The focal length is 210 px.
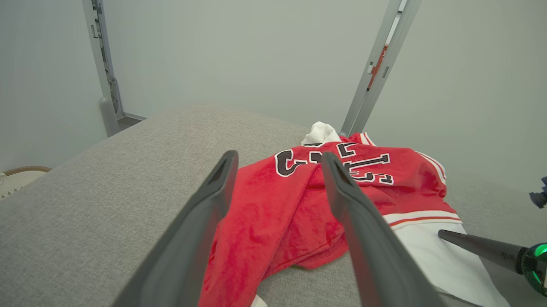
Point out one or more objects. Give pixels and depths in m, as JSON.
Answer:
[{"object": "garment", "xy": [277, 205], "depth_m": 0.200}]

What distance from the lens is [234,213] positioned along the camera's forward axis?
0.613 feet

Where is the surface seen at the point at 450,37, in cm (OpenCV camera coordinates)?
(51.4, -32.0, 58.0)

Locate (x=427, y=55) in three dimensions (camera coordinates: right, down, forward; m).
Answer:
(0.468, -0.279, 0.615)

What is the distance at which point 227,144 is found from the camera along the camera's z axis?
35.0 cm

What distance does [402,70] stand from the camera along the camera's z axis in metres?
0.65

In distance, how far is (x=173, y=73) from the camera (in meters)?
0.82

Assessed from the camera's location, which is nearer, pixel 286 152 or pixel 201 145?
pixel 286 152

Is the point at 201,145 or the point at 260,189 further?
the point at 201,145

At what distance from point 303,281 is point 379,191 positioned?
0.418 feet

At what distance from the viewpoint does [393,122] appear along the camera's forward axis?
73.5cm

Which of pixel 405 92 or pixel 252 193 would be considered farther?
pixel 405 92

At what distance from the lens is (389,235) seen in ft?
0.21

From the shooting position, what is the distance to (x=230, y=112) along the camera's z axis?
1.579 ft

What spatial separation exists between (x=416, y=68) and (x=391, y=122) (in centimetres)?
18.9

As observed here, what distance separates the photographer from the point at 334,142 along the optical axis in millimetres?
298

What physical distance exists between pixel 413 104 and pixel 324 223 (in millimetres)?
684

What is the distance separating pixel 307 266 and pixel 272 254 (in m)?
0.06
